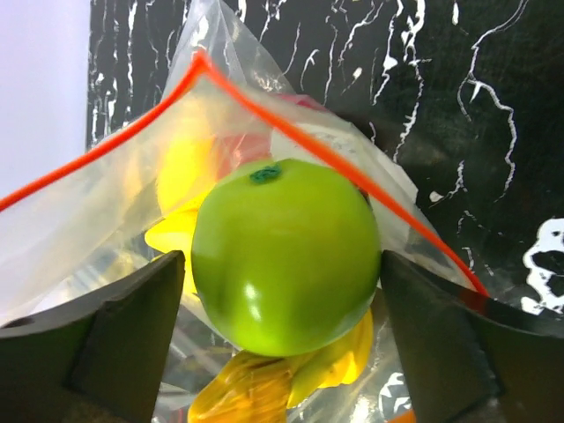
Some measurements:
Query: Please tell me the depth of point (80,329) as seen from the camera. In meters, please. Digits only.
Result: 0.074
Query: What depth would a depth sensor at the camera report for point (313,301)? In meters, please. Digits only.
Result: 0.120
Query: Check if point (115,354) is closer to camera than point (133,79). Reply YES or NO.
Result: YES
Query: Which is at a greater distance from the camera, point (232,380) or point (284,24)?
Result: point (284,24)
Query: Give me the range from the camera to point (417,69). In meters, please. Digits only.
Result: 0.192
